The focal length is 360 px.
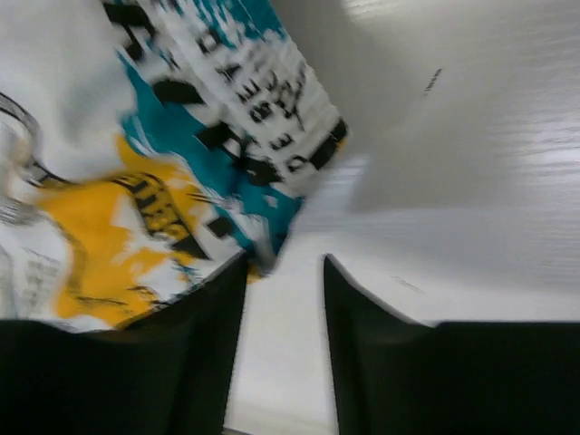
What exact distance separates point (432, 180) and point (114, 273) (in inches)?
5.54

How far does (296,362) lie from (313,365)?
0.012m

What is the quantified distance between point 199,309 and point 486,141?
4.23 inches

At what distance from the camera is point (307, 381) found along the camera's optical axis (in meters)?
0.267

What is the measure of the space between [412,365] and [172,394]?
0.044m

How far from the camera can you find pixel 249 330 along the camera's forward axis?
0.820ft

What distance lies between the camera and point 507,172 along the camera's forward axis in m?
0.126

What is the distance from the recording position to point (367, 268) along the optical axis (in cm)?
17.6

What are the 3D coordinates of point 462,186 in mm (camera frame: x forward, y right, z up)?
(135, 63, 11)

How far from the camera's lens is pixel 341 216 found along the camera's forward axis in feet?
0.534

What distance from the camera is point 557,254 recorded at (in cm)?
13.8

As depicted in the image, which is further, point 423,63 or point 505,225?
point 505,225

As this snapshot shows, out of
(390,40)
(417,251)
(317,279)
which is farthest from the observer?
(317,279)

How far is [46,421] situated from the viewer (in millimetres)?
37

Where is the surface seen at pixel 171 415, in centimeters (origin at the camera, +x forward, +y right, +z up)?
(6.8, -2.4, -3.9)

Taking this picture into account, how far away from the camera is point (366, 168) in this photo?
144 millimetres

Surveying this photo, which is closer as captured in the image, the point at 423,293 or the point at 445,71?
the point at 445,71

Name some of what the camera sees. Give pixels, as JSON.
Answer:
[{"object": "shorts", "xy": [146, 172]}]
